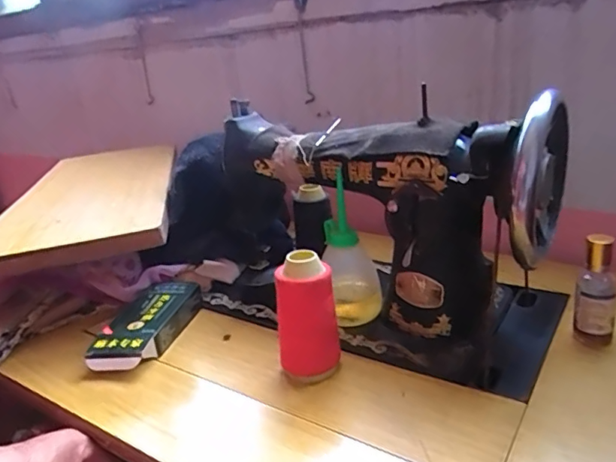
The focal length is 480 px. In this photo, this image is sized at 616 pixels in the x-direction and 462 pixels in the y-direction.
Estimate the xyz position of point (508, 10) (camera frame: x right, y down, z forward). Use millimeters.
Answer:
(226, -248, 523)

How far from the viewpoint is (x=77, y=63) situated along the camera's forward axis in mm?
990

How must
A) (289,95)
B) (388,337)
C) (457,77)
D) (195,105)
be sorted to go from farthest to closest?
1. (195,105)
2. (289,95)
3. (457,77)
4. (388,337)

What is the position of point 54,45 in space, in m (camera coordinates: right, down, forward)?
(-0.497, -0.368, 1.019)

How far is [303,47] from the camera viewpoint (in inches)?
26.00

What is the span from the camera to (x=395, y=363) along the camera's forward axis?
417mm

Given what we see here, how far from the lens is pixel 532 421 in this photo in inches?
12.89

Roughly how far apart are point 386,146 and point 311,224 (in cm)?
18.8

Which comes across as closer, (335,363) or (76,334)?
(335,363)

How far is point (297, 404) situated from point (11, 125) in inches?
45.21

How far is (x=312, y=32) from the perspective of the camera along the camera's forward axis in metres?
0.653

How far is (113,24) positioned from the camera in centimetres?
89.5

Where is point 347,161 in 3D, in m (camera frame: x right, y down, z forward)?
(0.037, -0.062, 0.435)

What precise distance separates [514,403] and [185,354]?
0.294 meters

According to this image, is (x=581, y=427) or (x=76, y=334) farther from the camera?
(x=76, y=334)

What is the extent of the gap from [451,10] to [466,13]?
0.73 inches

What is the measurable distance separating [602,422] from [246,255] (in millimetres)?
409

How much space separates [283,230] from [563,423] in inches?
15.69

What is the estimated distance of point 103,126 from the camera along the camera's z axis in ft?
3.260

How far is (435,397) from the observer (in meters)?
0.369

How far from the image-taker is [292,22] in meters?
0.667

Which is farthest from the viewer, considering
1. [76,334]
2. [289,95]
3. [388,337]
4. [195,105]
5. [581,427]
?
[195,105]

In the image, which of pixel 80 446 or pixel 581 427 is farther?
pixel 80 446
